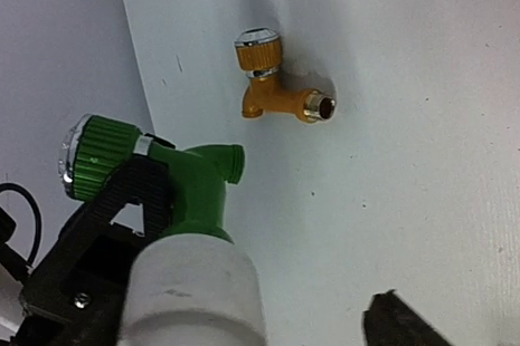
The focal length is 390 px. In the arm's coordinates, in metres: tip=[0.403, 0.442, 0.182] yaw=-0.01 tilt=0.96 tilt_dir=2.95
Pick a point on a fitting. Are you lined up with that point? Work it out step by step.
Fitting: pixel (260, 51)
Where the gripper would land if it went straight down: (500, 155)
Gap right in the image ~ -0.191 m
Gap up in the image ~ 0.038 m
Image right, in the arm's axes = (cos(yaw), sin(yaw)) = (cos(-0.01), sin(-0.01)) = (1.000, -0.010)
Image up, in the arm's axes = (-sin(yaw), cos(yaw)) = (0.010, 1.000)
Move = gap right * image right + gap up * image up = -0.191 * (1.000, -0.010) + 0.038 * (0.010, 1.000) = (-0.191, 0.040) m
Goal = tip + move = (0.403, 0.442) + (-0.191, 0.040) = (0.212, 0.482) m
Distance to move = sqrt((-0.191)**2 + 0.040**2) = 0.195 m
Lined up (within 0.02 m)? 0.195 >= 0.02, so no
